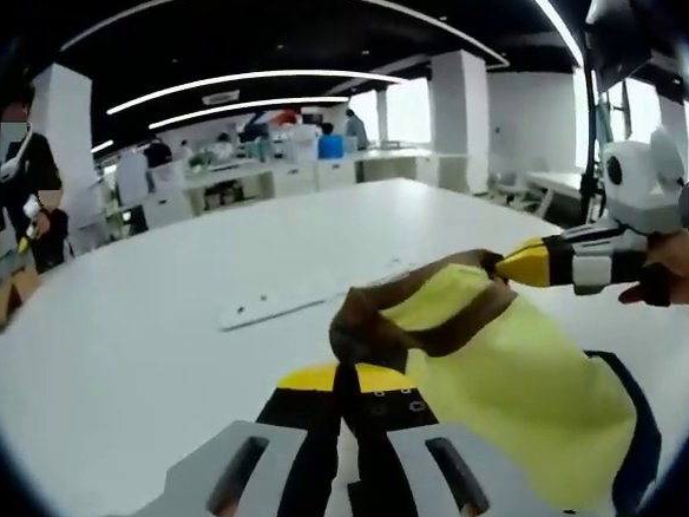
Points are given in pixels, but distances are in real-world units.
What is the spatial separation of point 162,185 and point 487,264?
2.282 meters

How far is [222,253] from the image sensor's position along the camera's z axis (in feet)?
1.459

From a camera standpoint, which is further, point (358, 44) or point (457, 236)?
point (358, 44)

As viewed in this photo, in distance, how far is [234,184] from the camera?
13.074 ft

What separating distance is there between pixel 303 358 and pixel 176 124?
6.282 meters

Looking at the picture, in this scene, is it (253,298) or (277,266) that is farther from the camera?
(277,266)

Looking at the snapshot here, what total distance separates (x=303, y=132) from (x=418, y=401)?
2372 mm

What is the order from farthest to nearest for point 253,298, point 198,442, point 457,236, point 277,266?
point 457,236 → point 277,266 → point 253,298 → point 198,442

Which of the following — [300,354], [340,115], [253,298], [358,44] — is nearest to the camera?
[300,354]

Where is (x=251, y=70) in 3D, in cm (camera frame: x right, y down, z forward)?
(-168.1, -342.3, 337.4)

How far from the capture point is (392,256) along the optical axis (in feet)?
1.266

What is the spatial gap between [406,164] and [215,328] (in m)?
2.834

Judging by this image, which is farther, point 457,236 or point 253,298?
point 457,236

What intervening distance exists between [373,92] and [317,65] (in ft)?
5.526

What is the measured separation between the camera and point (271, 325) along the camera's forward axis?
0.263 m

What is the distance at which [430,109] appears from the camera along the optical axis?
3893 millimetres

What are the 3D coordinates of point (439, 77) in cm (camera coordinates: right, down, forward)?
(154.4, -293.9, 306.9)

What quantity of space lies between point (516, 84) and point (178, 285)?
4.860 metres

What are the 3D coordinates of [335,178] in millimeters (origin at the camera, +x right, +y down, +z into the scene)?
(-81, -729, 2216)

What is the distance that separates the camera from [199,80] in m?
2.986

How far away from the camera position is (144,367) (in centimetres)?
19.1

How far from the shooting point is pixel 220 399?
171 millimetres

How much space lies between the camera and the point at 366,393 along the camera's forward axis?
0.085m
